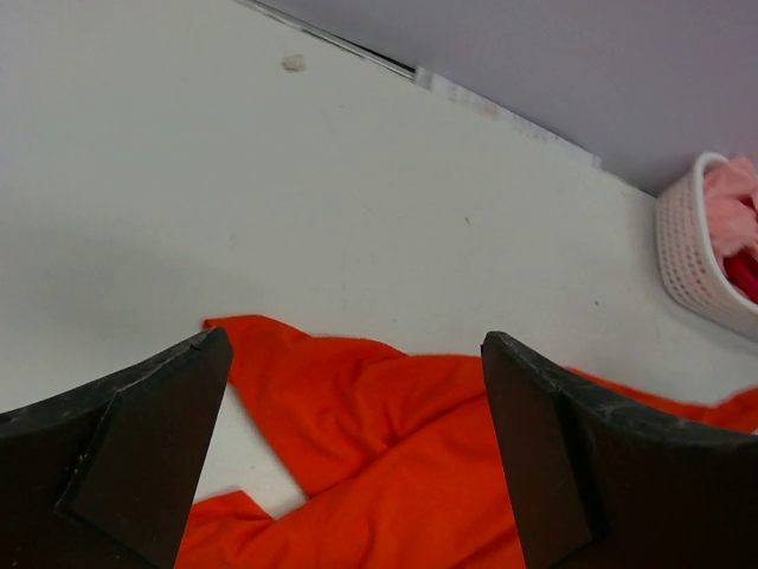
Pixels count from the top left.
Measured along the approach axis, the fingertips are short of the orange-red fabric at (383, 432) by 8.3cm.
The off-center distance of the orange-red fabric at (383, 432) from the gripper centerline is 1.6cm right.
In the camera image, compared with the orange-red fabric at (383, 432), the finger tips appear higher.
